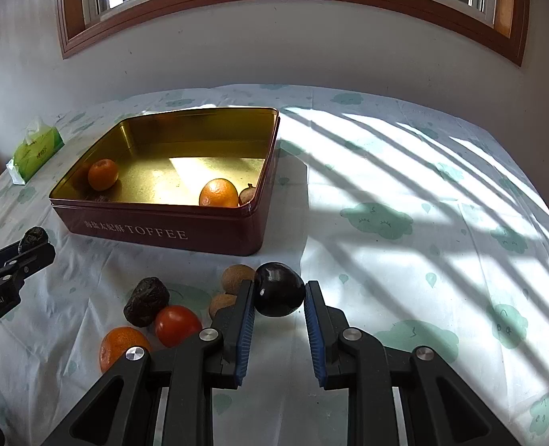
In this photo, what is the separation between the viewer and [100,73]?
23.14 inches

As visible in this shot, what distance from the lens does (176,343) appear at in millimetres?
126

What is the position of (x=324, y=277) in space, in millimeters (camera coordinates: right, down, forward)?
(37, 41, 178)

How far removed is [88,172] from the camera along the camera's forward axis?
0.242m

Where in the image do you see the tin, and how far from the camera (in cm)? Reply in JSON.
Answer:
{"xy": [169, 229], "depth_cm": 17.9}

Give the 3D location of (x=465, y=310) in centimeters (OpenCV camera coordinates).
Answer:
(15.6, 7.2, 14.8)

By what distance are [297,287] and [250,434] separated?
9.7cm

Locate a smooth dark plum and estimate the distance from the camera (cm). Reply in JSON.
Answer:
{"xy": [279, 289], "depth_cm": 10.9}

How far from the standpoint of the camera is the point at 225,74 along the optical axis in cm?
58.1

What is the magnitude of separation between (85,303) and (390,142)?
0.415m

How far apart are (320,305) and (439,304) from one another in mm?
133

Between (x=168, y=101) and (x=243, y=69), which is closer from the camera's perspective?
(x=168, y=101)

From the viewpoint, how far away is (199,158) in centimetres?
28.9

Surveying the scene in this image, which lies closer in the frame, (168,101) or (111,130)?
(111,130)

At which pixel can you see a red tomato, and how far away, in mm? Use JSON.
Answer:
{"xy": [178, 324], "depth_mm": 129}

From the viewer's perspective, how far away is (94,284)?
6.70 inches

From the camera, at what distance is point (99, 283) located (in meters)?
0.172

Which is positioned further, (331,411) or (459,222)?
(459,222)

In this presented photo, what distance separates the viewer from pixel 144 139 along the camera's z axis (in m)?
0.318

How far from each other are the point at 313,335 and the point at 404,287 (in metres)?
0.122
